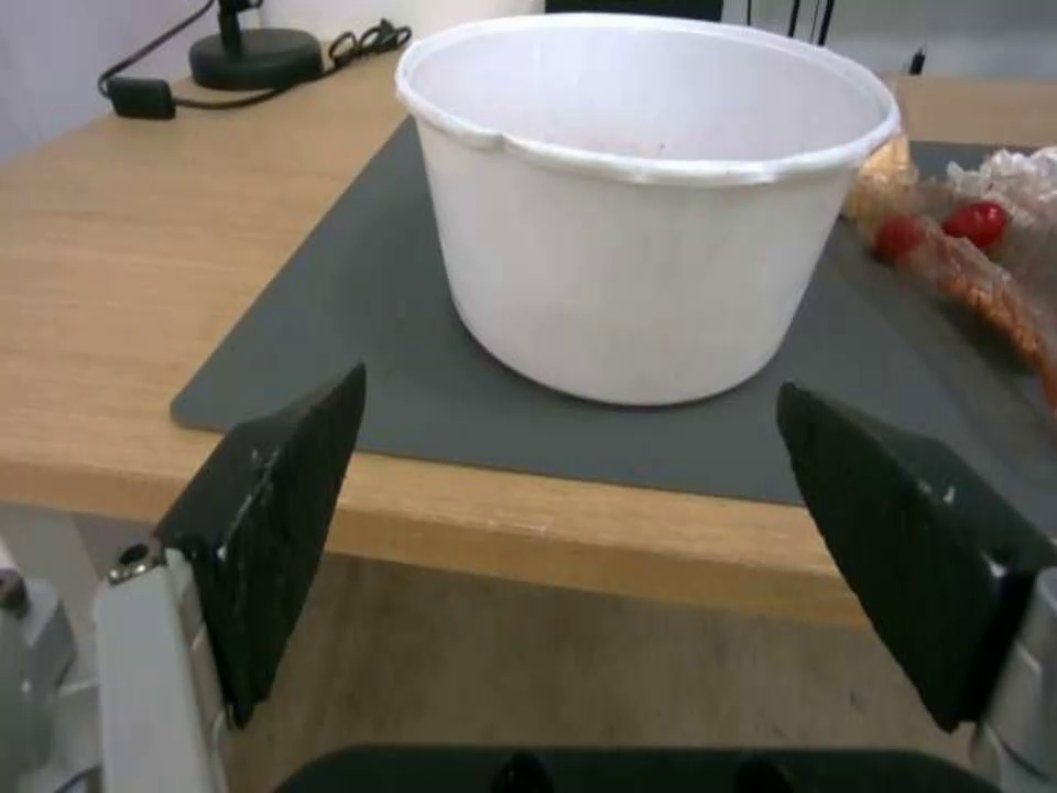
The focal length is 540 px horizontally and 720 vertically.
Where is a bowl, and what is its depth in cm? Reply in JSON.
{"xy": [639, 219], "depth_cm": 18.5}
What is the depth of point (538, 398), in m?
0.247
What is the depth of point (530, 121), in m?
0.349
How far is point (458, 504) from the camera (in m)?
0.208
